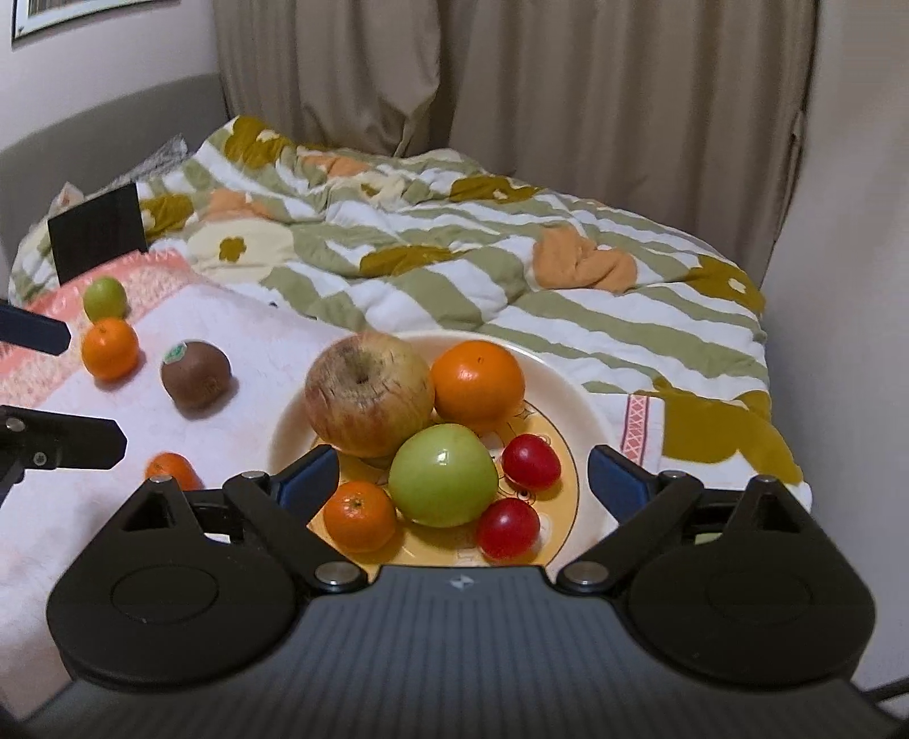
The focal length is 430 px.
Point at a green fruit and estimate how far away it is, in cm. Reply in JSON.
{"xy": [443, 478], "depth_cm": 18.7}
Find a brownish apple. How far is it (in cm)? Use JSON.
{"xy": [367, 391], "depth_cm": 20.9}
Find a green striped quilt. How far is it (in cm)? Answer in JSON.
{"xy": [424, 227], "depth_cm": 90.9}
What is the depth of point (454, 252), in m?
0.832
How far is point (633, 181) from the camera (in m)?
1.169
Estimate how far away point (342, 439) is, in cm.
20.6
